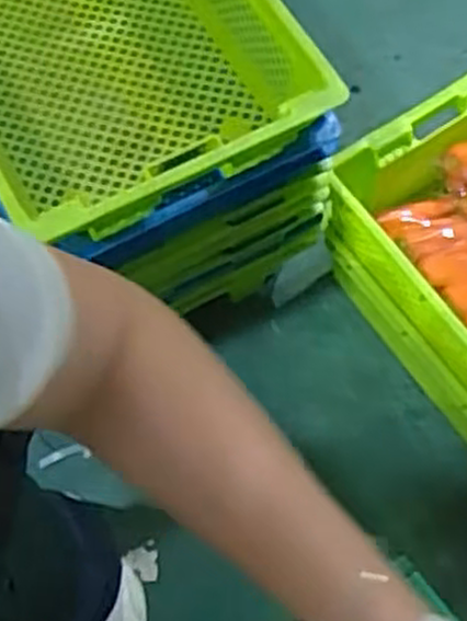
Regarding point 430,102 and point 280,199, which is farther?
point 430,102

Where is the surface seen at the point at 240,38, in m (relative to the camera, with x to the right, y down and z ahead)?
(0.010, -0.375, 1.146)

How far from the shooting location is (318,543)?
356 millimetres

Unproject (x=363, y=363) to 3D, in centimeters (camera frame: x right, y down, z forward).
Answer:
(21.3, 8.5, 140.0)

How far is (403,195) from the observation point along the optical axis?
1.359 metres

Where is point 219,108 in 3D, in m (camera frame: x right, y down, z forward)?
(-0.020, -0.290, 1.199)

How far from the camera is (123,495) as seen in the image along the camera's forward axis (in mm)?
1325

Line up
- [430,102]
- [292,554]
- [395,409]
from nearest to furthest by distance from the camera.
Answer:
1. [292,554]
2. [430,102]
3. [395,409]

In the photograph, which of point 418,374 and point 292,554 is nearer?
point 292,554

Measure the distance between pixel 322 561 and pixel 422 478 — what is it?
1124mm

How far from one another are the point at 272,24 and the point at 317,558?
0.823m

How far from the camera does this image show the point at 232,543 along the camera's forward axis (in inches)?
14.50

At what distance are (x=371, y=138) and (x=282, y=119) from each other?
29.3 centimetres

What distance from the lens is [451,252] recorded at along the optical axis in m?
1.217

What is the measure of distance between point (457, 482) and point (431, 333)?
326mm

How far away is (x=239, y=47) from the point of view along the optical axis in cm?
116.0

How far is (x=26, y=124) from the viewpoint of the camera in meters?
1.285

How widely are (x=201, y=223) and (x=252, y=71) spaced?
9.66 inches

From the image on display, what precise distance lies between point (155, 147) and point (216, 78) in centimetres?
14.3

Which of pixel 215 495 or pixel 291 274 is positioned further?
pixel 291 274

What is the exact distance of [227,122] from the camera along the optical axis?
118.6 cm

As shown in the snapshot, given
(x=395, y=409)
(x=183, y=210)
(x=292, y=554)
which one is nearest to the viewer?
(x=292, y=554)

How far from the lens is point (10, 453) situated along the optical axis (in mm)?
636
